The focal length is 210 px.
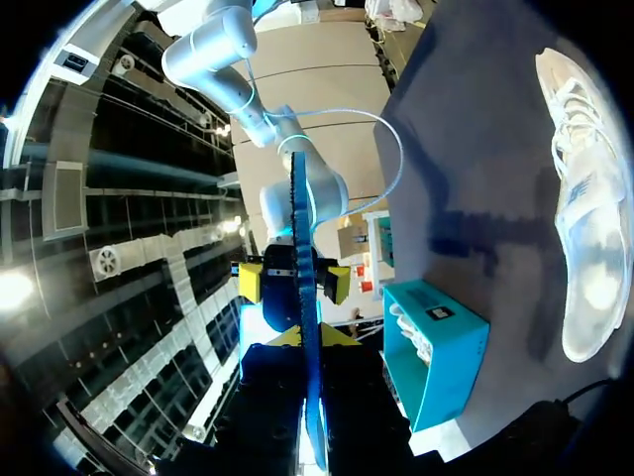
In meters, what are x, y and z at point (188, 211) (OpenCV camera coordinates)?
(-3.785, -0.940, 5.436)

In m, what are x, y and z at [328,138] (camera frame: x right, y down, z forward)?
(0.139, -1.072, 1.957)

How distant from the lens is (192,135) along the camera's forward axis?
205.82 inches

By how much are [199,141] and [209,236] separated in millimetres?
3259

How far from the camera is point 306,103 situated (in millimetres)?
1889

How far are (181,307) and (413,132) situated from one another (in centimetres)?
590.2

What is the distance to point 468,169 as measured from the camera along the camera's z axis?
0.311m

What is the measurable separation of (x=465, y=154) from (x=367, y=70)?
7.634 feet

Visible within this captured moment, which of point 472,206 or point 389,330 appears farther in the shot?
point 389,330

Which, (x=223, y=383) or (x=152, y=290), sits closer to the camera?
(x=152, y=290)

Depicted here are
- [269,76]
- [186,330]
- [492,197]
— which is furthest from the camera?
[186,330]

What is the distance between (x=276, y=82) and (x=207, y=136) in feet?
18.536

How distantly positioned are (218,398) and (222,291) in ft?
11.968

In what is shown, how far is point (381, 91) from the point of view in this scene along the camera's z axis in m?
1.803

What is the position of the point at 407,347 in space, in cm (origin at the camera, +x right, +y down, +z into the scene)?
(34.8, 39.1, 66.1)

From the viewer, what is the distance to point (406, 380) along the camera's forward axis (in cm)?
51.8

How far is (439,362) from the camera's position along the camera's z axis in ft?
0.929

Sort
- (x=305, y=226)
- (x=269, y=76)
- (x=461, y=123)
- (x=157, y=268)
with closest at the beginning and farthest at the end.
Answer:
(x=305, y=226)
(x=461, y=123)
(x=269, y=76)
(x=157, y=268)

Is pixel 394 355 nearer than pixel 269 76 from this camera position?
Yes

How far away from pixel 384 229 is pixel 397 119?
1.406 meters

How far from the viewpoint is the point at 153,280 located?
3822mm

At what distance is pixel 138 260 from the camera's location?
3461 mm

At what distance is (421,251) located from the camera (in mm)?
613
